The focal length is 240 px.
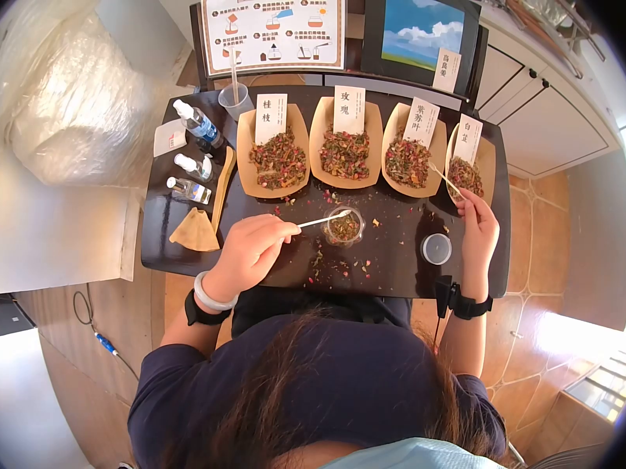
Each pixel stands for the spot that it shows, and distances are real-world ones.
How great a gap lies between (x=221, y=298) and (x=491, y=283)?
51.7 cm

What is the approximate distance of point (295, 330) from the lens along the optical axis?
0.738 ft

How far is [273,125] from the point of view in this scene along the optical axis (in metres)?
0.398

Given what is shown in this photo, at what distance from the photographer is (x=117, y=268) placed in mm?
1057

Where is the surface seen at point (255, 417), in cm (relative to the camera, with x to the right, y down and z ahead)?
(-4.0, 13.4, 13.5)

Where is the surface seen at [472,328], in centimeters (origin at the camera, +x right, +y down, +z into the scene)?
(24.9, 14.1, 28.9)

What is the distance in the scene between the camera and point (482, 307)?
286 mm

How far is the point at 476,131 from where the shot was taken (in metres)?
0.368

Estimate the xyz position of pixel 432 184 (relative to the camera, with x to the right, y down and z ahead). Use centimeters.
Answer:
(21.2, -8.9, 38.2)

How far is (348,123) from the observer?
0.398m

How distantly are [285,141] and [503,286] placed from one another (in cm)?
54.7

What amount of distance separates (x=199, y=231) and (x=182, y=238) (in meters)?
0.041

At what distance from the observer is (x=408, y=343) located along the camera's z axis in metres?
0.228

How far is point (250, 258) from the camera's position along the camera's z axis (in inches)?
9.71

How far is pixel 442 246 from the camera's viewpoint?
0.404 metres

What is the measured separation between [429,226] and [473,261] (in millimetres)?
208

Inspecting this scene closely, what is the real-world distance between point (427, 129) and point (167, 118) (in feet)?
1.824

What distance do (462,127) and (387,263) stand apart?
0.308m
